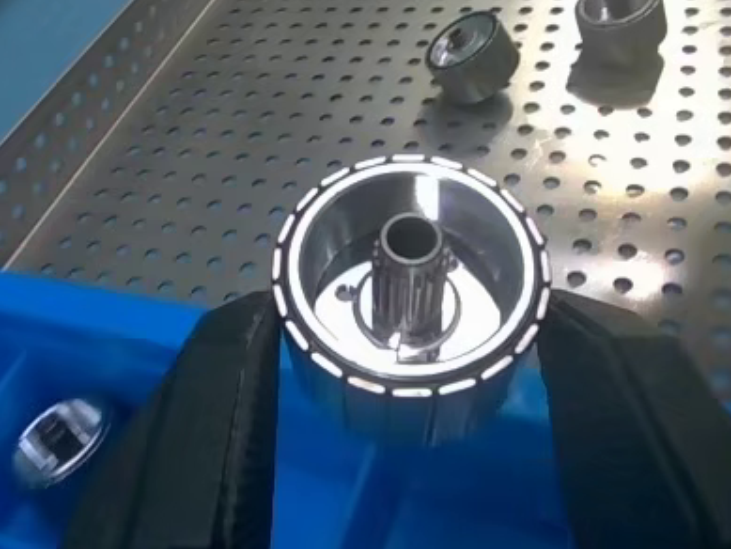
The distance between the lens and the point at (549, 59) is 0.335 m.
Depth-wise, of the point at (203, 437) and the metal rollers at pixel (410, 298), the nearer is the point at (203, 437).
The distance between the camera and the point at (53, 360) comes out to 0.212 m.
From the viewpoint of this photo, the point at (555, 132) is 0.305 m away.
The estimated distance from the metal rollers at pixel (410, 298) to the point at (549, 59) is 0.268 m.
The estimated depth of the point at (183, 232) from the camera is 0.303 m.
